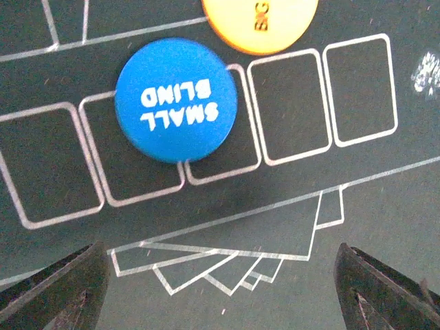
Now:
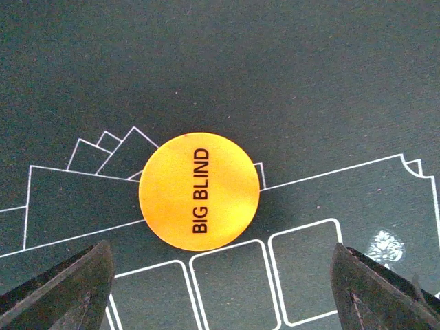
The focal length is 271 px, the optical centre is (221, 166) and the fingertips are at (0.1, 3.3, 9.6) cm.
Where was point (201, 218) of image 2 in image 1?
[262, 14]
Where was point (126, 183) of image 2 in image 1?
out of view
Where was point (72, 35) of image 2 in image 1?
out of view
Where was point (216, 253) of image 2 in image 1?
[273, 61]
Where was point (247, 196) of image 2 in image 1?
out of view
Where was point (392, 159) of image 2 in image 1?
out of view
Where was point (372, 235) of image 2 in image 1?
[420, 56]
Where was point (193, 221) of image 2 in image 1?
[255, 17]
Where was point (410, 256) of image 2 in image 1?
out of view
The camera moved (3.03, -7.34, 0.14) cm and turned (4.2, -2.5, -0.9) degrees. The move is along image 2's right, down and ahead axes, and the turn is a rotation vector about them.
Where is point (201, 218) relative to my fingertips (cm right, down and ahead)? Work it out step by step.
Match in image 1: (262, 14)
Lens distortion: small
With the camera's turn undone = (262, 14) rotated by (-4.2, 2.5, 0.9) degrees = (275, 39)
Disparity in y = 39 - 218 = -179 px
Pixels from centre = 39 - 166 = -127 px
Depth = (focal length × move down - pixels from centre × move ahead) / disparity = (271 × (-7.34) - (-127) × 0.14) / (-179) = (-1989.14 - (-17.78)) / (-179) = -1971.36 / (-179) = 11.0 cm
Right of the camera = (x - centre x) × depth / focal length = (201 - 221) × 11.0 / 271 = -0.8 cm
Down from the camera = (y - centre y) × depth / focal length = (218 - 166) × 11.0 / 271 = 2.1 cm
Offset = (right, down, depth) - fingertips = (-0.8, 2.1, 11.0) - (0.1, 3.3, 9.6) = (-0.9, -1.2, 1.4) cm
Would the fingertips close on that exact spot? no
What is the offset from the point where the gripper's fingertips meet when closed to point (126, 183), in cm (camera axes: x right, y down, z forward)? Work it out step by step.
Match in image 1: out of view, so can't triangulate
Depth ≈ 10.8 cm
Right of the camera = (x - centre x) × depth / focal length = (126 - 221) × 10.8 / 271 = -3.8 cm
Down from the camera = (y - centre y) × depth / focal length = (183 - 166) × 10.8 / 271 = 0.7 cm
Offset = (right, down, depth) - fingertips = (-3.8, 0.7, 10.8) - (0.1, 3.3, 9.6) = (-3.9, -2.6, 1.2) cm
Would the fingertips close on that exact spot? no
